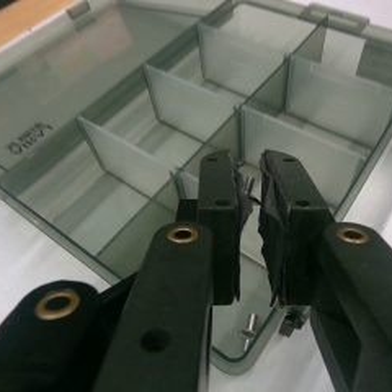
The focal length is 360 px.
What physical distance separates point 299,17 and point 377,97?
0.08m

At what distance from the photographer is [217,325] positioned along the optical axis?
153mm

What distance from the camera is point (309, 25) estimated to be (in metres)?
0.22

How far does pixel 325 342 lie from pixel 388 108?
0.14 m

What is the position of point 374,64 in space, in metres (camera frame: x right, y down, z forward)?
(0.110, -0.081, 0.209)

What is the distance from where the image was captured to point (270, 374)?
0.460ft

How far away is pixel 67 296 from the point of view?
6.5 centimetres

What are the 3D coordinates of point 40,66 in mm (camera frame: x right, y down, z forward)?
(-119, -100, 281)

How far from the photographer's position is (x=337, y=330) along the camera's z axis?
0.07 meters

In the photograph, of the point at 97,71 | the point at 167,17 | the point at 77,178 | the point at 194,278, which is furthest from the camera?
the point at 167,17

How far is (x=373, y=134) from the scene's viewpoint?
19.0cm

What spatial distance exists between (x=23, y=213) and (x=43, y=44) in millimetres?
197

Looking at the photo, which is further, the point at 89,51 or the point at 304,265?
the point at 89,51

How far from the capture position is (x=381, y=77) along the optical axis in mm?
212

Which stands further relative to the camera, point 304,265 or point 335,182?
point 335,182

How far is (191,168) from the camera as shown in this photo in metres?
0.16

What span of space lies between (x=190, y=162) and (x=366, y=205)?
0.10 meters

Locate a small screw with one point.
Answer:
(249,186)
